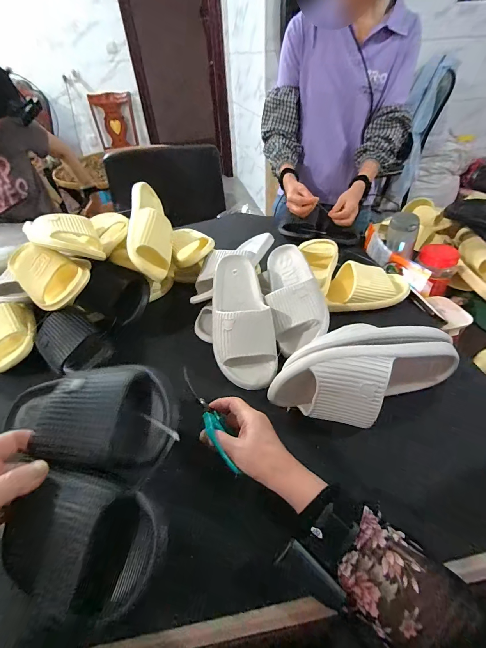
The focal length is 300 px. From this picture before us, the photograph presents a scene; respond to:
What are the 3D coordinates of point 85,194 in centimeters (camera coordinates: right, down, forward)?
(-75.6, -62.0, 143.7)

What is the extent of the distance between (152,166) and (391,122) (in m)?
1.039

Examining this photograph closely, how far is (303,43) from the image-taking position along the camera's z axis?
854mm

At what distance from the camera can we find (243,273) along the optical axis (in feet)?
1.934

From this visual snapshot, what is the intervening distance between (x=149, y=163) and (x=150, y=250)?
1.058 m

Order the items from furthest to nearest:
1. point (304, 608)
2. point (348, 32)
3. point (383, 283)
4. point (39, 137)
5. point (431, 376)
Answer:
point (39, 137)
point (348, 32)
point (383, 283)
point (431, 376)
point (304, 608)

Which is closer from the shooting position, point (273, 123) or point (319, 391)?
point (319, 391)

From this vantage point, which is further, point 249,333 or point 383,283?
point 383,283

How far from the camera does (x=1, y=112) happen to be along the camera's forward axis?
93.4 cm

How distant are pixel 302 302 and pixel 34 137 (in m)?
1.211

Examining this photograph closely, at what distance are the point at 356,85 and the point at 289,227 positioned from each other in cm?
46.2

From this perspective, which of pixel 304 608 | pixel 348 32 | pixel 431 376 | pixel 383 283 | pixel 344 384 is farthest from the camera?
pixel 348 32

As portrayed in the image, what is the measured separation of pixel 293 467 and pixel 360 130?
3.309 feet

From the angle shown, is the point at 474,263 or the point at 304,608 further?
the point at 474,263

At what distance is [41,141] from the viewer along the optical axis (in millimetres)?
1140

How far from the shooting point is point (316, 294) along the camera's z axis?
1.810ft

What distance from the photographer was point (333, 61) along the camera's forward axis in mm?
855

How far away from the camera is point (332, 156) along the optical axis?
3.216ft

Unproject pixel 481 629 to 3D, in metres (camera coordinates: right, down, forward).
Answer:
(0.470, 0.602, 0.589)

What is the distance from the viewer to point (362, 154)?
0.930 m

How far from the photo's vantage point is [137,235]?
0.586m

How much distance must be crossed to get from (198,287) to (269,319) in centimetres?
22.5

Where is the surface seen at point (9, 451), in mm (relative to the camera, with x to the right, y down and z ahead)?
(-217, 119, 278)
